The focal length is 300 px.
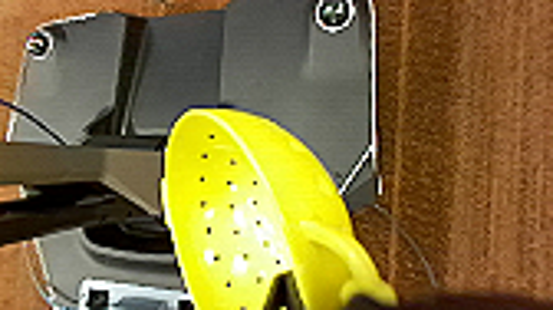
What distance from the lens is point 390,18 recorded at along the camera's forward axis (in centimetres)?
67.4

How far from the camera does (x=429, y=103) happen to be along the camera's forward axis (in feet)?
2.135

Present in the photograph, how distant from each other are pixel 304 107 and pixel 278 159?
28.7 centimetres

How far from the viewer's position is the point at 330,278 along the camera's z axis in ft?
0.372

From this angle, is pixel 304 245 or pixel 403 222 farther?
pixel 403 222

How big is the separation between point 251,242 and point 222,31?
41.9 centimetres

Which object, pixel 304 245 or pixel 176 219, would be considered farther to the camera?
pixel 176 219

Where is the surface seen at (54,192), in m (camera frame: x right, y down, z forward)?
(-0.202, 0.035, 0.270)

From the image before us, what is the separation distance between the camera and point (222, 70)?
45.7cm

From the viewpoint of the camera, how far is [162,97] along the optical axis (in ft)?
1.701

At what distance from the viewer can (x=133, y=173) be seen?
293 millimetres

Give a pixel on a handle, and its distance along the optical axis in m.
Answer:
(343, 252), 0.104 m

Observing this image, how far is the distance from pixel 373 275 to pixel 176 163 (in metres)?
0.143

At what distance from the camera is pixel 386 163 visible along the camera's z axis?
2.184 ft

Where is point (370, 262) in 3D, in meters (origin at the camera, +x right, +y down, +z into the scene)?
(0.033, 0.038, 0.104)

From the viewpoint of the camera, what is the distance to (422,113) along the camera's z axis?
2.142 feet

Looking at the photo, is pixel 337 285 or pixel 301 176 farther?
pixel 301 176

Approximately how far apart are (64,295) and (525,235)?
0.852 meters
